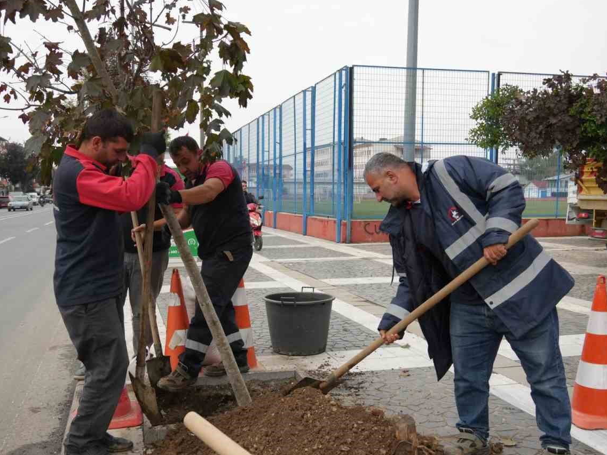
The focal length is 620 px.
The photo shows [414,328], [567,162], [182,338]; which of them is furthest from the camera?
[567,162]

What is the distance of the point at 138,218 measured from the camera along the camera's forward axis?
4394mm

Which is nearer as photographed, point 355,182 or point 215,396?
point 215,396

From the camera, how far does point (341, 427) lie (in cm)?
298

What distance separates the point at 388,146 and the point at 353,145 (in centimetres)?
84

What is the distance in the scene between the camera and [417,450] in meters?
2.77

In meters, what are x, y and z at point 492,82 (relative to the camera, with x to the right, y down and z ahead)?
(4.52, -3.46, 15.23)

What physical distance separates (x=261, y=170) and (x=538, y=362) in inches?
860

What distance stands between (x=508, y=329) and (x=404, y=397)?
146 centimetres

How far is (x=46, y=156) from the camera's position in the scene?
3.30 m

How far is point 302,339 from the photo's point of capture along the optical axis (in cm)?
521

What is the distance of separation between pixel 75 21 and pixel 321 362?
315 centimetres

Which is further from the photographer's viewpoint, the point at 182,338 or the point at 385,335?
the point at 182,338

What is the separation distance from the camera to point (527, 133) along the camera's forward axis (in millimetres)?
11003

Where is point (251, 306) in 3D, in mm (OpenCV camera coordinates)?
(-649, 979, 7618)

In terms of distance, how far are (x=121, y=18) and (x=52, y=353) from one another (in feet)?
11.8

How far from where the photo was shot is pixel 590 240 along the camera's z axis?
16.5 m

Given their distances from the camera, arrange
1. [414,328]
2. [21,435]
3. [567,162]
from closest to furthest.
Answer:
[21,435], [414,328], [567,162]

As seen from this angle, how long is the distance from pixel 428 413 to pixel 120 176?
239 centimetres

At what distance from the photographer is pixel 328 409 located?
3179mm

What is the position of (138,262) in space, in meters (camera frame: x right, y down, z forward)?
(-1.22, 0.26, 4.50)

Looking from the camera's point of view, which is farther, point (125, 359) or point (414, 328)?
point (414, 328)

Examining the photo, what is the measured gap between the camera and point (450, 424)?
372cm
